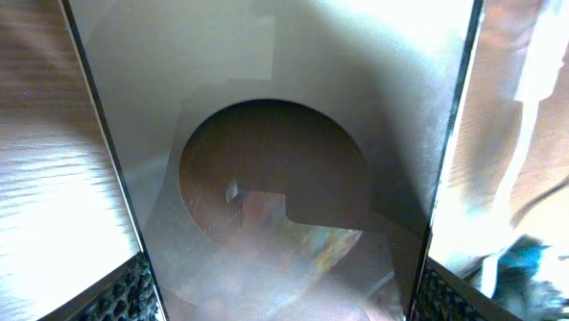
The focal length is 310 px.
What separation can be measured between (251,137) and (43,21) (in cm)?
9.4

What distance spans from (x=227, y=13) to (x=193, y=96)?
19 mm

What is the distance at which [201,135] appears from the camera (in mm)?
75

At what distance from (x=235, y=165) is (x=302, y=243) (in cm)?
2.8

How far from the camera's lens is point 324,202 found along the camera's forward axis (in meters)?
0.078

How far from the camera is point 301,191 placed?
78 mm

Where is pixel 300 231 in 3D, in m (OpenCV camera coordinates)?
(0.004, 0.019, 0.083)

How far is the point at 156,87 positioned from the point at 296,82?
0.032m

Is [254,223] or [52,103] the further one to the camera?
[52,103]

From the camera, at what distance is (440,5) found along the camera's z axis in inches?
2.19

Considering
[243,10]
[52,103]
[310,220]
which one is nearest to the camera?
[243,10]

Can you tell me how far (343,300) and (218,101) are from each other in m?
0.067

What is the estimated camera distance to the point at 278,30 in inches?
2.43

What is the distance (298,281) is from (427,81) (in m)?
0.064

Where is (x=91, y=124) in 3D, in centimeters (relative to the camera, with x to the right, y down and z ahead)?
(-7.8, -1.5, 12.7)

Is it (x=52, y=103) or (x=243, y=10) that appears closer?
(x=243, y=10)

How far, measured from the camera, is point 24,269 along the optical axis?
12.7cm

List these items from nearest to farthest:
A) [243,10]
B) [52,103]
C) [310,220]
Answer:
1. [243,10]
2. [310,220]
3. [52,103]

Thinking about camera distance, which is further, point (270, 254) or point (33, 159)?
point (33, 159)

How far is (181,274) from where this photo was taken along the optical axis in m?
0.091

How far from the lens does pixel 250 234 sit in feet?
0.282

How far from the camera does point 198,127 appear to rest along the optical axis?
74 millimetres

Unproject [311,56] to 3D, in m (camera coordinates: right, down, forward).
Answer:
(0.005, -0.021, 0.063)
